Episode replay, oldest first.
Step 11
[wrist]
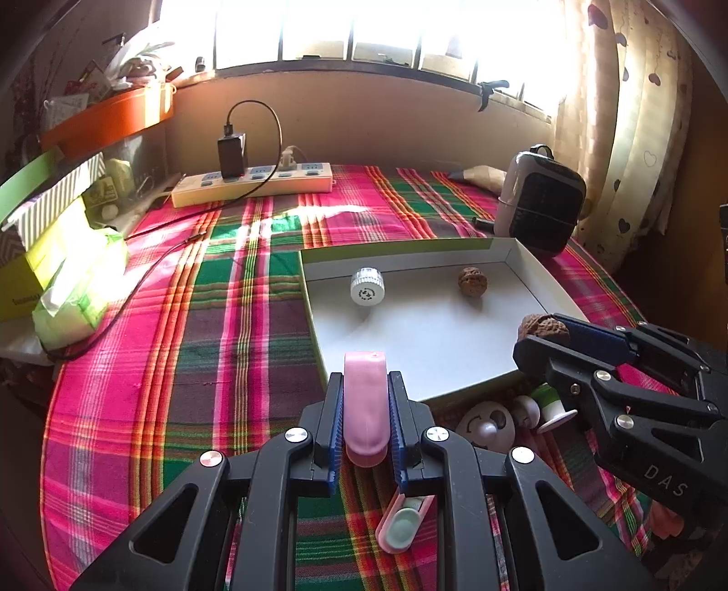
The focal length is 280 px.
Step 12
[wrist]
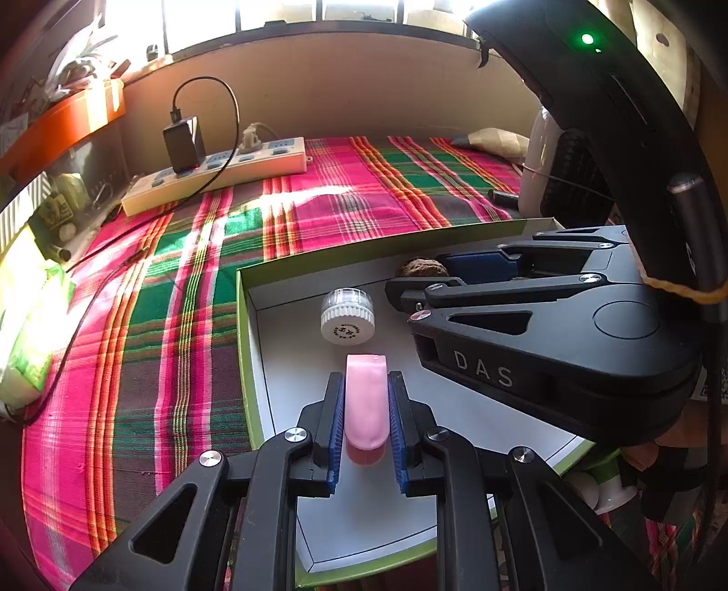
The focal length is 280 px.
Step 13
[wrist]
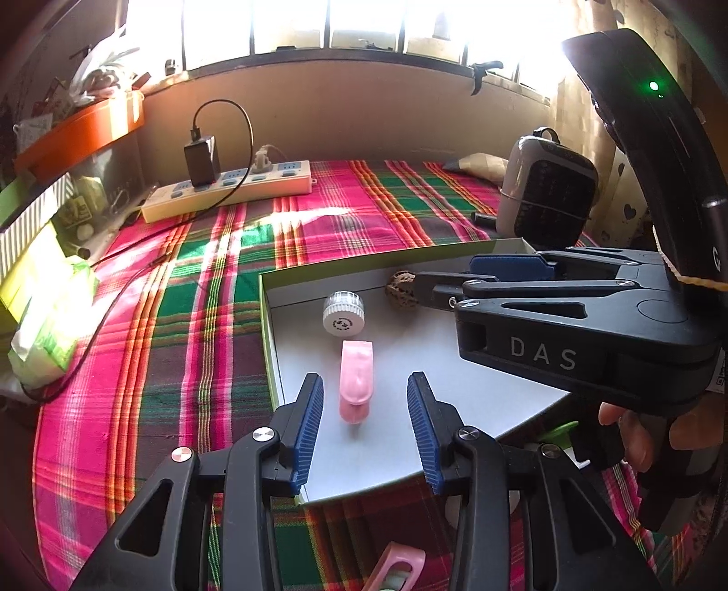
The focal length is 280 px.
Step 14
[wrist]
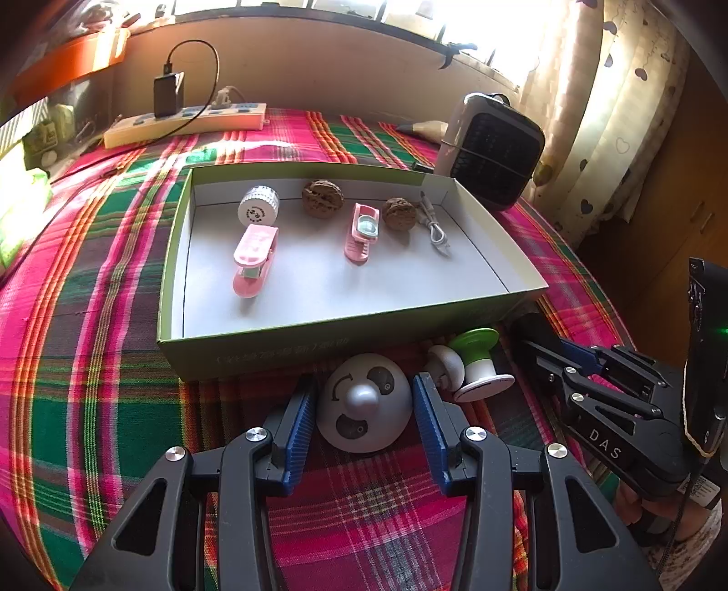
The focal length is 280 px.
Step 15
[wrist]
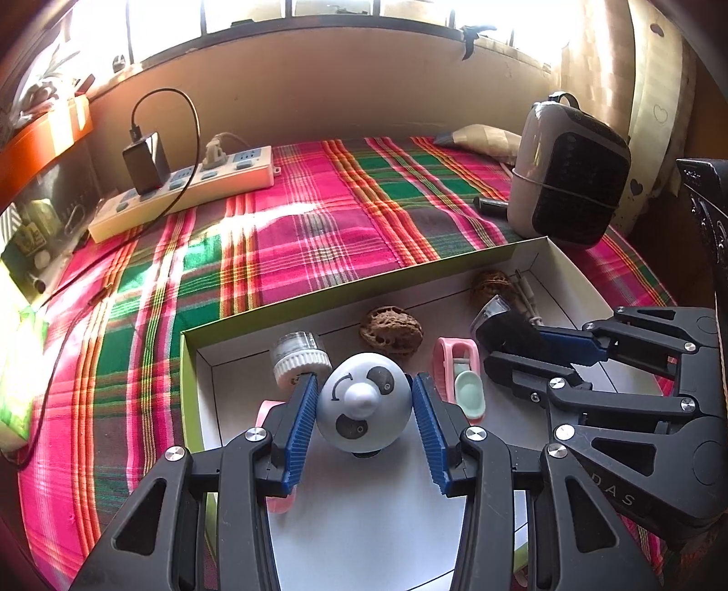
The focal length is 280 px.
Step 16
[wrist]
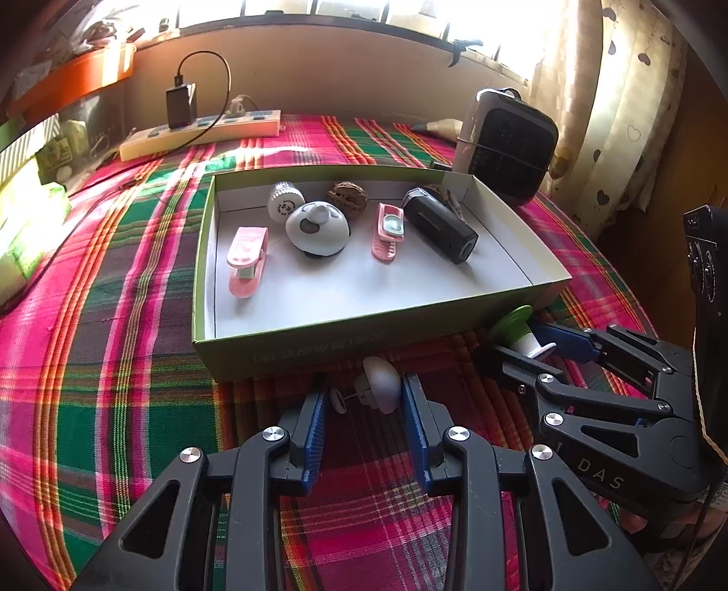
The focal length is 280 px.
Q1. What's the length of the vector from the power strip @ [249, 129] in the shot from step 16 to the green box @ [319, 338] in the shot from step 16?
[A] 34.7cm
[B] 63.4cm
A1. [A] 34.7cm

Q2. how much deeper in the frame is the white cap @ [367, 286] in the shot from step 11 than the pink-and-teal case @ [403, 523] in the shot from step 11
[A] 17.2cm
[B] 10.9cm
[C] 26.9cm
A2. [B] 10.9cm

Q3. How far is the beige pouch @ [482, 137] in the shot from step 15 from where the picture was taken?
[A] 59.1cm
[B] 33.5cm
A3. [B] 33.5cm

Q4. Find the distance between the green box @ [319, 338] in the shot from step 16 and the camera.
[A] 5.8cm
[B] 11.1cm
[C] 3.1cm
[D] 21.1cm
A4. [B] 11.1cm

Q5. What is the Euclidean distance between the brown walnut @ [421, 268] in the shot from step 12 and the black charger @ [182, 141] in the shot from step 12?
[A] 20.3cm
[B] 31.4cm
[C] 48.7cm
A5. [B] 31.4cm

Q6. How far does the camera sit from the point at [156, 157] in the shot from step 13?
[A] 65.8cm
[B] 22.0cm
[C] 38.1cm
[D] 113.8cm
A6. [C] 38.1cm

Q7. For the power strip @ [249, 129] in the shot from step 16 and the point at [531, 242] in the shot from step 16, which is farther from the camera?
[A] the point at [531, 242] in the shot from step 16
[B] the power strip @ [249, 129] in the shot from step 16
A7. [B] the power strip @ [249, 129] in the shot from step 16

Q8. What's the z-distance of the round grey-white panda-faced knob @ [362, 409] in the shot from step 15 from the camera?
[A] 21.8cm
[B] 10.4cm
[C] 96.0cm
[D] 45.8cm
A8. [B] 10.4cm

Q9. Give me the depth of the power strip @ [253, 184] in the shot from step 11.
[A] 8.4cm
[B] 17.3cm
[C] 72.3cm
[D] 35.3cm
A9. [D] 35.3cm

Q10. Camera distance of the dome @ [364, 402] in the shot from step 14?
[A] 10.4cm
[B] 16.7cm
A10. [A] 10.4cm

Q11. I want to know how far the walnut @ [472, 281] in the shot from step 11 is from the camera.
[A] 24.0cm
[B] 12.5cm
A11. [A] 24.0cm

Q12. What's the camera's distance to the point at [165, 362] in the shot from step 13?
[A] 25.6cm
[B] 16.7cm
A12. [B] 16.7cm

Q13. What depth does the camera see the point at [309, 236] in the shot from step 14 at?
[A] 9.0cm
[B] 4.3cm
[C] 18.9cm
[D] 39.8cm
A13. [C] 18.9cm

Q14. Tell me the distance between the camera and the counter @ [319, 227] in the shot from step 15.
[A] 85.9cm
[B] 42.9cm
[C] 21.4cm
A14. [C] 21.4cm

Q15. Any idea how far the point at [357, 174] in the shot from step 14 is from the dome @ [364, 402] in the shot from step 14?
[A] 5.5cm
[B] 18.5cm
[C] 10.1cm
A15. [B] 18.5cm

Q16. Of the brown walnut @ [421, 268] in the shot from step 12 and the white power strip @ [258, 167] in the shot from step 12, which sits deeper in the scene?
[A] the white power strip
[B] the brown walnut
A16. [A] the white power strip

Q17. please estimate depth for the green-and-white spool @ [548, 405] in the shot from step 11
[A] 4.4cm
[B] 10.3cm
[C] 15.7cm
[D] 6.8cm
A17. [C] 15.7cm

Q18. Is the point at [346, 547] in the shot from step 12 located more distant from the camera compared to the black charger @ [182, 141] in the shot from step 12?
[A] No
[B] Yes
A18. [A] No

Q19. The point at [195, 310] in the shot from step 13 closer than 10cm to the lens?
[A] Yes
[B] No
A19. [B] No

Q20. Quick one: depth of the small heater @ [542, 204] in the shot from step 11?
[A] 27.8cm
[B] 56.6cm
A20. [A] 27.8cm

